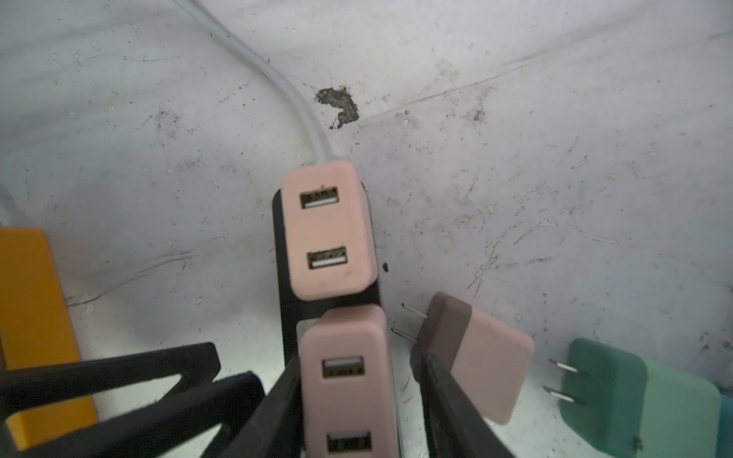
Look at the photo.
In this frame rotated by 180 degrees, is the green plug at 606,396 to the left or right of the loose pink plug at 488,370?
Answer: left
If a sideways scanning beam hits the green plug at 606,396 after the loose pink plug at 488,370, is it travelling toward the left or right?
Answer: right
